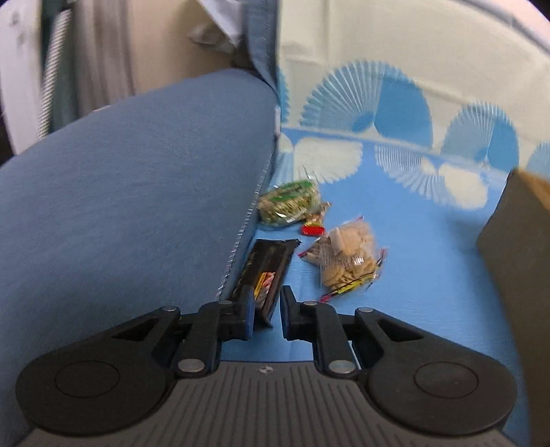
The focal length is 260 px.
Query: From the camera's point of view, is the spot at pixel (311, 273) or the spot at pixel (202, 26) farther away?
A) the spot at pixel (202, 26)
B) the spot at pixel (311, 273)
Result: A
Query: Looking at this photo, is the spot at pixel (66, 124) or the spot at pixel (230, 157) farther from where the picture was taken?
A) the spot at pixel (66, 124)
B) the spot at pixel (230, 157)
Result: A
Query: The spot at pixel (113, 183) is how far from the camera?
A) 7.7 inches
B) 14.8 inches
C) 4.1 inches
D) 2.1 inches
Result: C
Query: How far from the camera would you say the spot at pixel (317, 426) is?
A) 2.7 inches
B) 1.6 inches
Result: B
Query: Find the distance between the spot at pixel (392, 50) and the camera.
A) 14.6 inches
B) 28.5 inches
Result: A
Query: how far away is the spot at pixel (230, 157) from the spot at pixel (392, 50)
A) 52.5 inches
B) 92.0 inches
C) 17.0 inches
D) 29.9 inches
Result: C
